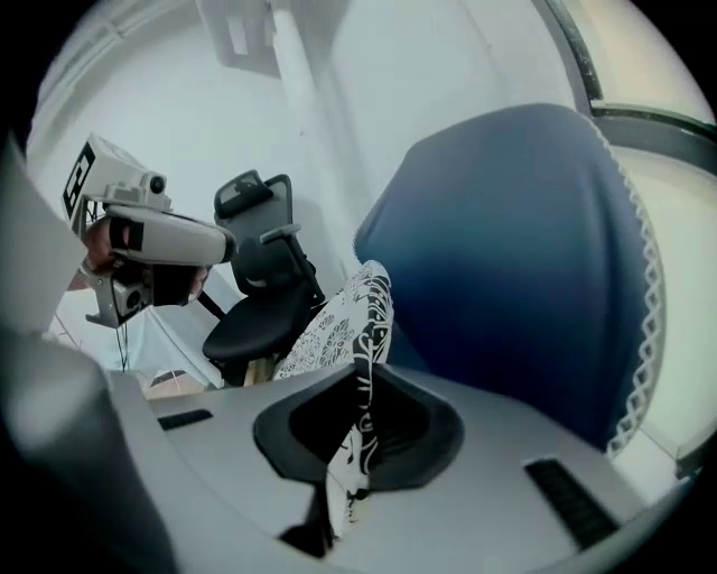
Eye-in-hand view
Which is the far one, the spot at (341, 210) or the spot at (350, 172)?
=> the spot at (350, 172)
Say the depth of the spot at (398, 181).
=> 27.4 cm
Estimate depth: the spot at (502, 296).
=> 12.4 cm
need distance the spot at (350, 172) to the spot at (263, 316)
=> 83.0 cm
